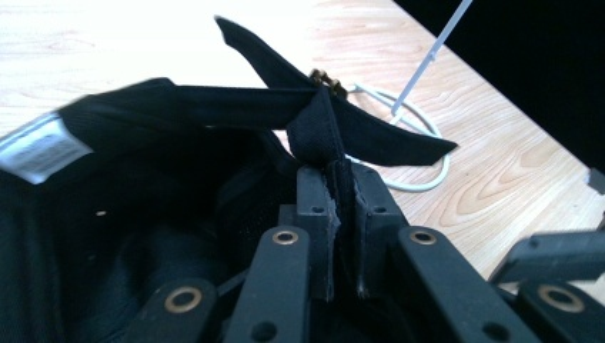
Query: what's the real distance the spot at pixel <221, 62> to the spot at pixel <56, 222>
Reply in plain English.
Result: Straight-line distance, the spot at pixel <221, 62> to the spot at pixel <56, 222>: 212 mm.
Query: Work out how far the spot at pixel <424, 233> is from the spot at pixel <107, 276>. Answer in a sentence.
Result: Taking depth into account, the spot at pixel <424, 233> and the spot at pixel <107, 276> are 158 mm apart.
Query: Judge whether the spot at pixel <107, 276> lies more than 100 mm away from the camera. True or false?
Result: True
